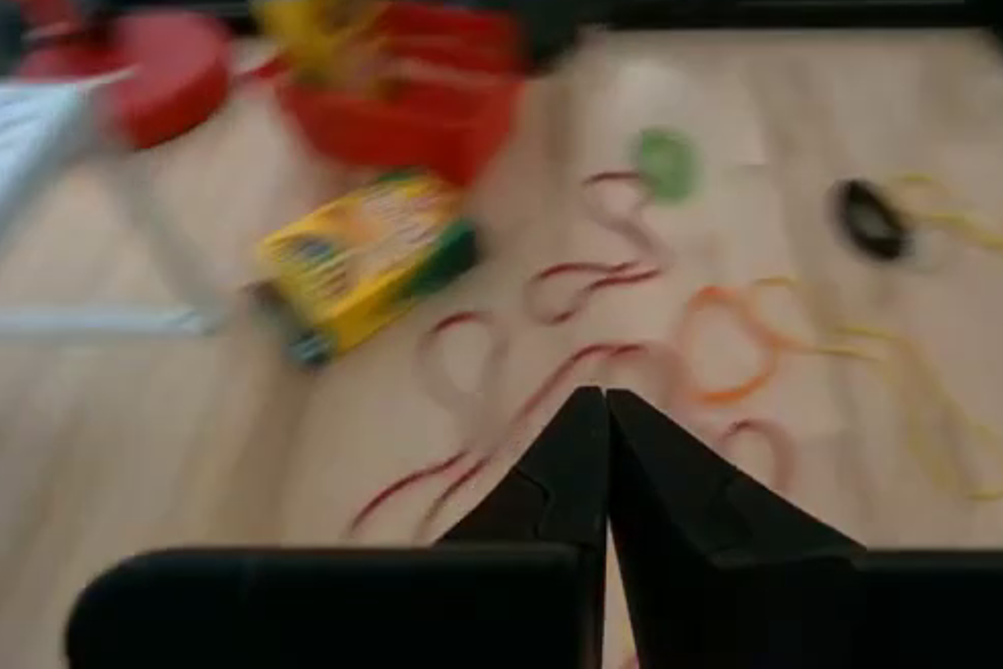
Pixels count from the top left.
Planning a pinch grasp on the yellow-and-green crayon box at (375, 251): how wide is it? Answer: 10.0cm
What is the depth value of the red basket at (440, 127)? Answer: 36.0cm
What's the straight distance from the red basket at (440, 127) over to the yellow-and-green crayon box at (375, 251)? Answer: 7.9cm
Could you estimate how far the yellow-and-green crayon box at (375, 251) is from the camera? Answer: 33.8cm
